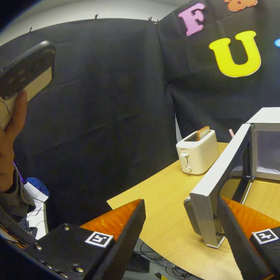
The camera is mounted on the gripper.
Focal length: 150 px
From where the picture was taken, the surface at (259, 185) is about 382 millimeters away.
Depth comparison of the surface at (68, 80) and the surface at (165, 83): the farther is the surface at (165, 83).
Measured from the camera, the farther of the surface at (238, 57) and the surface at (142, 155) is the surface at (142, 155).
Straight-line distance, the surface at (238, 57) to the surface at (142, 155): 963 millimeters.
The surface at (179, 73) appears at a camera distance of 1011 millimeters.
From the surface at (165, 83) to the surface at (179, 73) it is 147 millimeters.
